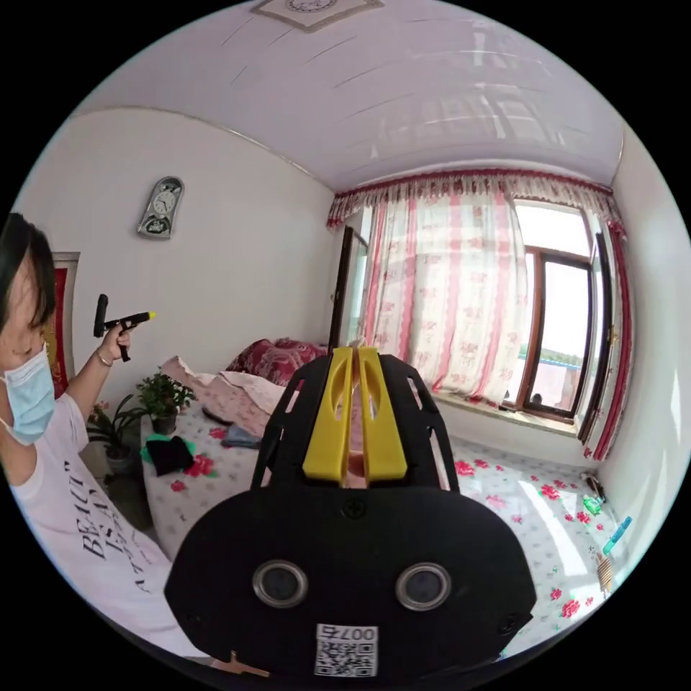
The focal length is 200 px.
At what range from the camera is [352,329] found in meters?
2.24

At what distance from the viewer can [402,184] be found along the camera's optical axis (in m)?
1.79

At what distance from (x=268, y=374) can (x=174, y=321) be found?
93.1cm

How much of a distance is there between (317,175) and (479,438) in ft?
11.37

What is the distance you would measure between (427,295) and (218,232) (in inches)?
80.19

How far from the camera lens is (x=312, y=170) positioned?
1892 millimetres

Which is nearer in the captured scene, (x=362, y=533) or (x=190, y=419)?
(x=362, y=533)

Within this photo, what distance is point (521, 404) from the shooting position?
4.768ft

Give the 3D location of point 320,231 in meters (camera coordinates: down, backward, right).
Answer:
(-1.533, -2.303, -0.319)

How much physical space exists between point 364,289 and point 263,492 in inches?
87.12

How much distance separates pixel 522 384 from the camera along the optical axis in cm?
145.2

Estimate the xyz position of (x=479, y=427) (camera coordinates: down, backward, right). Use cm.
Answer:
(68.0, -150.6, 119.6)

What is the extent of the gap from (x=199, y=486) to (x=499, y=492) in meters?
1.83

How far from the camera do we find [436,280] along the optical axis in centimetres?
173.5

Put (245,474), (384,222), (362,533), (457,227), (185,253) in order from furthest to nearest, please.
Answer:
1. (384,222)
2. (457,227)
3. (185,253)
4. (245,474)
5. (362,533)

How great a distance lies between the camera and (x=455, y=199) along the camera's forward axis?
150.1 cm

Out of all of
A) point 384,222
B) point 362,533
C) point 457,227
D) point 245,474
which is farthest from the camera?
point 384,222

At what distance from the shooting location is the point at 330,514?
4.2 cm

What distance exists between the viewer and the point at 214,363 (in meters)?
1.64

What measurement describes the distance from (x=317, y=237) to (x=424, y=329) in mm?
1702

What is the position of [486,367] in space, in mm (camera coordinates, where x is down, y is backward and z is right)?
(139, -1549, 1265)

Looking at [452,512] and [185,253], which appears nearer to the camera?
[452,512]
